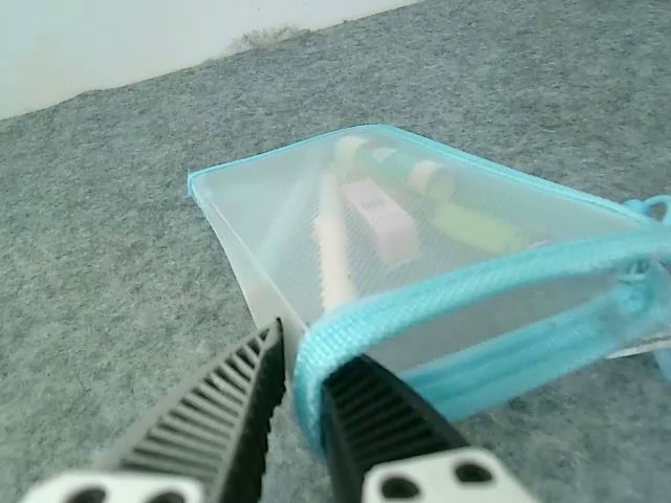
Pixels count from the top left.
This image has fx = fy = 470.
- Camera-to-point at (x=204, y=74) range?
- 15.8 inches.
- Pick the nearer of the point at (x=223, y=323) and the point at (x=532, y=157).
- The point at (x=223, y=323).
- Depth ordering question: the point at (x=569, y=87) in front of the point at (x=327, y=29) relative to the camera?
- Yes.
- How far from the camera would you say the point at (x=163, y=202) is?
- 11.7 inches.
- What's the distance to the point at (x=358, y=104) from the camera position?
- 13.4 inches.
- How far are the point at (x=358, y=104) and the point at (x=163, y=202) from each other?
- 6.0 inches.
